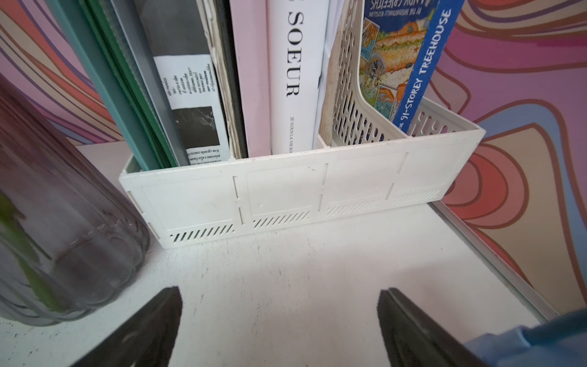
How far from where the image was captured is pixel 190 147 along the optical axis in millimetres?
184

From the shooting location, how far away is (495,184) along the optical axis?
24.2 centimetres

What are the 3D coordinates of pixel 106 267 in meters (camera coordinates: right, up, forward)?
(-0.144, -0.064, 0.166)

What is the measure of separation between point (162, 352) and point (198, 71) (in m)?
0.156

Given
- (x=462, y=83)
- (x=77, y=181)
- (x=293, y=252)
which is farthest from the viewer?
(x=462, y=83)

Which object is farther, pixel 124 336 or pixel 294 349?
pixel 294 349

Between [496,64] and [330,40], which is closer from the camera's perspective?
[330,40]

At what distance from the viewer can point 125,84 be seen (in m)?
0.132

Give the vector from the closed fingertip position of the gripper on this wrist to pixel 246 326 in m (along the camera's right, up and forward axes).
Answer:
(-0.030, -0.054, 0.065)

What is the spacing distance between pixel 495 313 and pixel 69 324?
1.134 ft

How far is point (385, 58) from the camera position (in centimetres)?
24.6

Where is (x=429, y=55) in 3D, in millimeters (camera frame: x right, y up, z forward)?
(143, 117, 202)

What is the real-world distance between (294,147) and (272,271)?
11.1 centimetres

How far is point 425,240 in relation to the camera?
0.716 ft

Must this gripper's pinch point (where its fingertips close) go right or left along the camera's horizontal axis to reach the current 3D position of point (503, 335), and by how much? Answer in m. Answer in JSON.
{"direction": "right", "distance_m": 0.096}

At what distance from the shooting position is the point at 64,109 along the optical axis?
1.135 ft

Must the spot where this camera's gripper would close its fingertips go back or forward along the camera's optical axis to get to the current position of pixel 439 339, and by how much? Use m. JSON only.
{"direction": "back", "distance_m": 0.025}

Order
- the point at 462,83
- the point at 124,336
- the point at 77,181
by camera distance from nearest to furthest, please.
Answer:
the point at 124,336, the point at 77,181, the point at 462,83

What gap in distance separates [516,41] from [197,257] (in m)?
0.379

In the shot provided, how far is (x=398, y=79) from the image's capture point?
0.227 m

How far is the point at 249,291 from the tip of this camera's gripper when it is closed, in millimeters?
96

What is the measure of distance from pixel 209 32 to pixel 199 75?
0.117 ft

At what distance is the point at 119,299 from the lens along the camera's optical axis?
0.175 m

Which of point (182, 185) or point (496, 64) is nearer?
point (182, 185)

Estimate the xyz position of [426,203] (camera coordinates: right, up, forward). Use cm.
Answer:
(18.0, -2.4, 25.9)

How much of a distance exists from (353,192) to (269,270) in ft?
0.366

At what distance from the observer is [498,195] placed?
0.791ft
